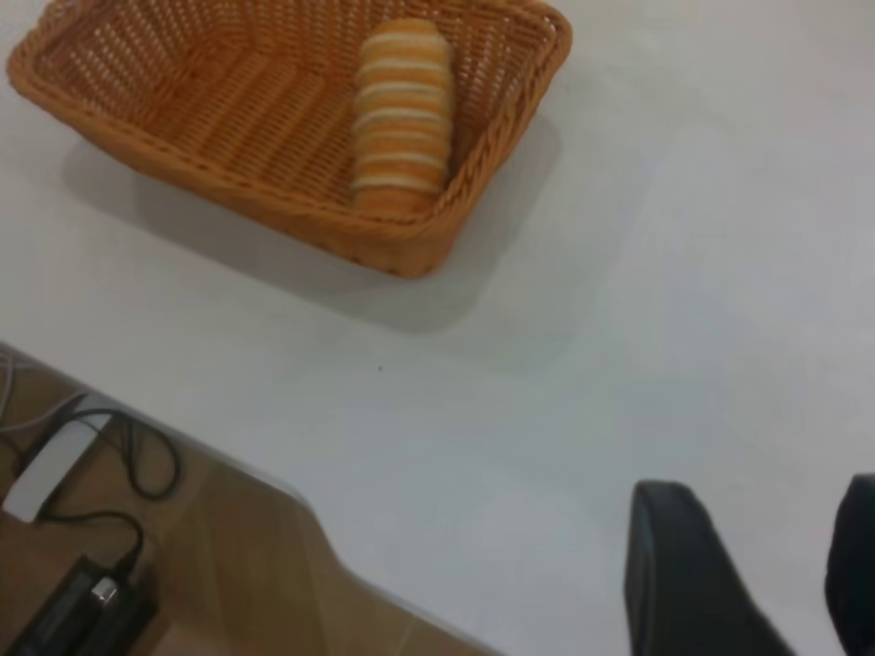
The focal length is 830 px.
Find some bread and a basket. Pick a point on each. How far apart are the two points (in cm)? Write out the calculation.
Bread: pixel (405, 101), depth ≈ 49.9 cm
Basket: pixel (216, 96), depth ≈ 58.0 cm
Difference across the image ≈ 13.6 cm
Depth difference = 58.0 - 49.9 = 8.1 cm
Total distance = √(difference across the image² + depth difference²) = √(13.6² + 8.1²) = 15.8 cm
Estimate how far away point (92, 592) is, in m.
1.186
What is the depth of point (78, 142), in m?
0.574
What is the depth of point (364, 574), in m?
0.423
